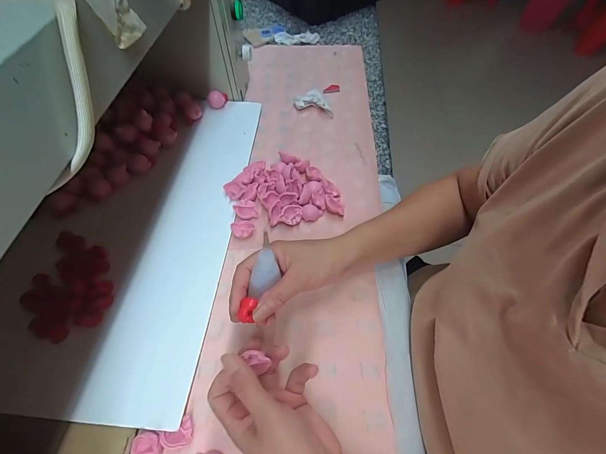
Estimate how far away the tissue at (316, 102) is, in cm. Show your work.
Opposite edges: (293, 103), (332, 112)
Real size ~ 7.7 cm
Size in pixels = sqrt((332 - 293)**2 + (112 - 103)**2) = 40 px
Focal length ~ 290 px
Depth = focal length * real size / size in pixels = 290 * 7.7 / 40 = 55.8 cm
